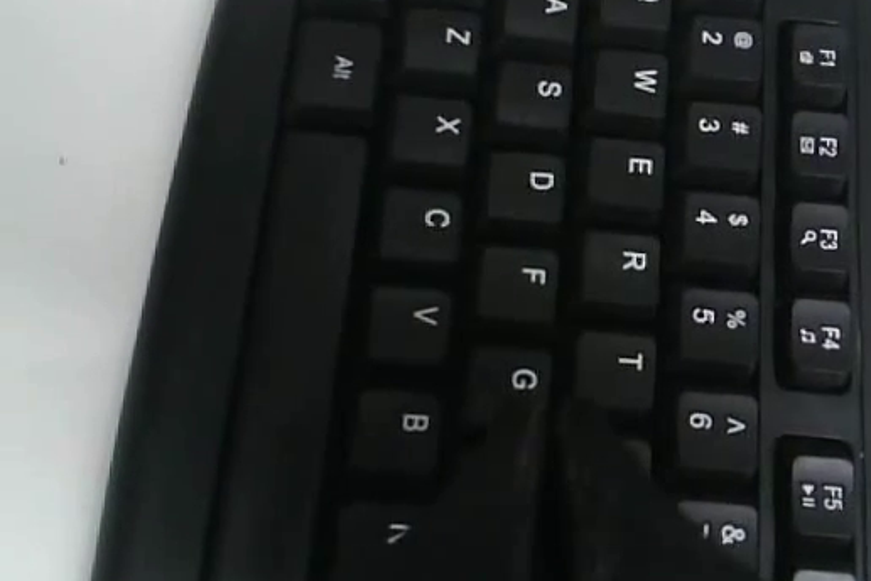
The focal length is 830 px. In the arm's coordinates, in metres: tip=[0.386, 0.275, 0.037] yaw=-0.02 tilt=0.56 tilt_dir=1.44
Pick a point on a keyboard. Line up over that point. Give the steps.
Keyboard: at (549, 151)
Where the gripper would land: (535, 490)
Offset right in the image ≈ 0.002 m
Offset up in the image ≈ 0.063 m
Image right, in the arm's axes = (cos(yaw), sin(yaw)) = (cos(-0.02), sin(-0.02)) = (1.000, -0.020)
Image up, in the arm's axes = (-sin(yaw), cos(yaw)) = (0.020, 1.000)
Move = offset right × image right + offset up × image up = 0.002 × (1.000, -0.020) + 0.063 × (0.020, 1.000) = (0.003, 0.063) m
Goal = tip + move = (0.386, 0.275) + (0.003, 0.063) = (0.389, 0.338) m
Distance to move = √(0.003² + 0.063²) = 0.063 m
Already lined up (within 0.02 m)? 0.063 ≥ 0.02, so no
